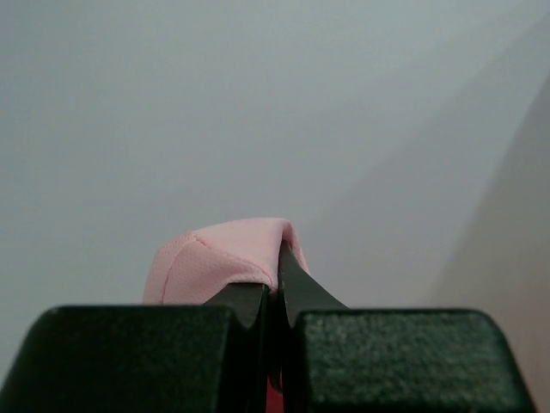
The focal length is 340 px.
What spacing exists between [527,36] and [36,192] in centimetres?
68.4

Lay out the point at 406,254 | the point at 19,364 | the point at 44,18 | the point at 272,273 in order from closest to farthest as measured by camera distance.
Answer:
the point at 19,364
the point at 272,273
the point at 44,18
the point at 406,254

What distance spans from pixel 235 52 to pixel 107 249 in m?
0.24

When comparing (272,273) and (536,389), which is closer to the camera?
(272,273)

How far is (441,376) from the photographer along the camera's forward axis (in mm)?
31

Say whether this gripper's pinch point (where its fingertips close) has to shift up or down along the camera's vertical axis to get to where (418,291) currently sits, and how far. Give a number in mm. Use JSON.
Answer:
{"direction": "down", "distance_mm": 102}

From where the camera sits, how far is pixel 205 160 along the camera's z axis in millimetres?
356

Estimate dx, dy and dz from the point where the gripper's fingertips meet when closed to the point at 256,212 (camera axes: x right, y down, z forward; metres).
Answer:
(-0.023, -0.013, 0.234)

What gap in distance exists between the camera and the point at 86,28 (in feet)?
0.99

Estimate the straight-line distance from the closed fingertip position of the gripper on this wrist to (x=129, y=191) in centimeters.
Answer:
23.7

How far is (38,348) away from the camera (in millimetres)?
32

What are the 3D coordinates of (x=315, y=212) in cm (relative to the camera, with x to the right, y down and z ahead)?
(4.6, 0.5, 41.1)

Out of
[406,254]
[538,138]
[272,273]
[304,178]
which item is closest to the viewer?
[272,273]

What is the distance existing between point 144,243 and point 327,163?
227mm

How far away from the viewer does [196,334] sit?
1.31 inches

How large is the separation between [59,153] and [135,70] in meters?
0.10

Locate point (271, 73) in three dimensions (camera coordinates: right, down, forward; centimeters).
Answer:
(-0.7, -15.0, 37.1)

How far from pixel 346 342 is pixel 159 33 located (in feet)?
1.20

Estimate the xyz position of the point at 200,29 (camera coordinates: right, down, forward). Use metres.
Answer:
(-0.079, -0.182, 0.339)

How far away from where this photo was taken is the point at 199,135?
0.35m

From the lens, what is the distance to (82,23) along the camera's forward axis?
30.1 cm

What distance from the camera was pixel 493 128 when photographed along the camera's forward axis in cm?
50.7

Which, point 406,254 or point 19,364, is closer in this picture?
point 19,364

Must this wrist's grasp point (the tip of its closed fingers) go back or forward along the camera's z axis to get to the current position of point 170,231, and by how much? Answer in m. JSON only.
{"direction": "forward", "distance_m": 0.202}

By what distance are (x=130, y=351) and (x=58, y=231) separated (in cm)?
34.3

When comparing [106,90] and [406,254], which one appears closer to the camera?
[106,90]

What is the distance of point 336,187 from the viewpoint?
1.374 feet
